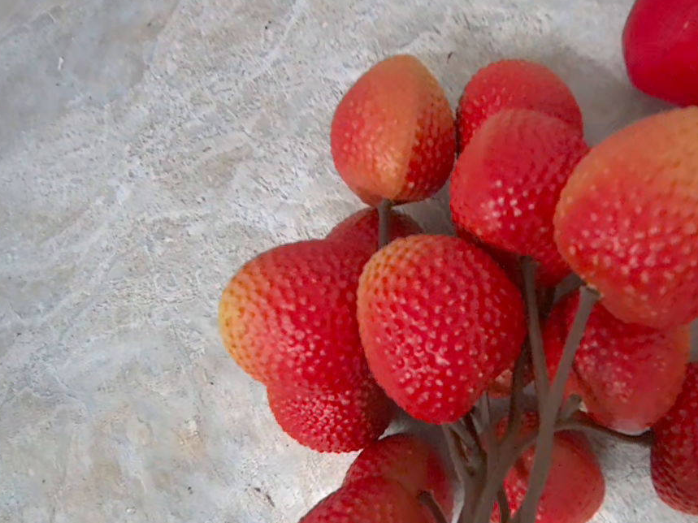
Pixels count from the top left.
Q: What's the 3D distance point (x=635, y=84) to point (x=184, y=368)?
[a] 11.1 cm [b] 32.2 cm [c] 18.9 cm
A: [c] 18.9 cm
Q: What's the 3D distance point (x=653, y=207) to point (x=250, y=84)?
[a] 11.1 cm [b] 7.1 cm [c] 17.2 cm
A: [c] 17.2 cm
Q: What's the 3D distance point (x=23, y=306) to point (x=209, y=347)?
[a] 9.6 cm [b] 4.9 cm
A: [a] 9.6 cm
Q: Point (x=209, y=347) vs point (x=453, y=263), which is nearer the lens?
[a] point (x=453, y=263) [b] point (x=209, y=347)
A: [a] point (x=453, y=263)
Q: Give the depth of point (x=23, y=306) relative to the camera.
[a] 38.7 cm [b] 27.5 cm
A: [b] 27.5 cm
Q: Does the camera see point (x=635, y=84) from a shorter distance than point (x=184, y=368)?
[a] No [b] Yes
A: [b] Yes
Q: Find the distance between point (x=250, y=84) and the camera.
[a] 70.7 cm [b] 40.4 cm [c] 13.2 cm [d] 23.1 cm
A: [d] 23.1 cm
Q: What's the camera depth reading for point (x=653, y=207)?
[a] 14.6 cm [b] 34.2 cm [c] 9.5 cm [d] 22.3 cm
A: [c] 9.5 cm
